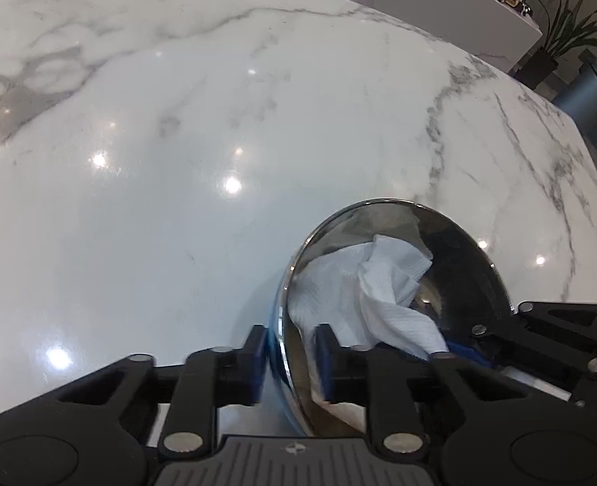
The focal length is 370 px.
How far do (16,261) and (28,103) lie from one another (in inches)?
4.81

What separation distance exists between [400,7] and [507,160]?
46.40 inches

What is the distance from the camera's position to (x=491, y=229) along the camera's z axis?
30.2 cm

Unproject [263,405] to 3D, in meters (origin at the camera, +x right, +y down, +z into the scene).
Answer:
(-0.018, 0.085, 0.182)

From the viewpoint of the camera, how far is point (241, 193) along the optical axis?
23.1 centimetres

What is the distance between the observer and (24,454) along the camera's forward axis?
0.04 meters

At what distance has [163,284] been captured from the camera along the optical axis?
0.628 ft

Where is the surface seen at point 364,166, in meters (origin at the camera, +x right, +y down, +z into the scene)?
(0.050, -0.057, 0.276)

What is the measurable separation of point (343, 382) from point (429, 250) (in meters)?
0.12

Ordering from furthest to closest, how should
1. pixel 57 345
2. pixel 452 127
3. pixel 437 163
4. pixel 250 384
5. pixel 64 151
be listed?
pixel 452 127
pixel 437 163
pixel 64 151
pixel 57 345
pixel 250 384

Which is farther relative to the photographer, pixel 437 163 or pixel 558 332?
pixel 437 163

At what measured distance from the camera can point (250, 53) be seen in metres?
0.29

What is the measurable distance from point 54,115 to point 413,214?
23.7 centimetres

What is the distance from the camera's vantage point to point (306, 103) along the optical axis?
0.28 m

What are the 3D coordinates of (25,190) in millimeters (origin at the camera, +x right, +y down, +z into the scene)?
(-166, -32, 182)

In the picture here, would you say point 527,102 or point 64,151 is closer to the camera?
point 64,151

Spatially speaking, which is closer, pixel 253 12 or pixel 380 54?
pixel 253 12

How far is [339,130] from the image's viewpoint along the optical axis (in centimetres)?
28.5

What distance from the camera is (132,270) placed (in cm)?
18.8

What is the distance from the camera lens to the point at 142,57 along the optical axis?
0.25 meters

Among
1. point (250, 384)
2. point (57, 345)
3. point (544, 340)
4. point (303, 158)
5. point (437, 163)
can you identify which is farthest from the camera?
point (437, 163)

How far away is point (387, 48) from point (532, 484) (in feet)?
1.38

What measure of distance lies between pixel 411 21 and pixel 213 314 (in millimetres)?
1482
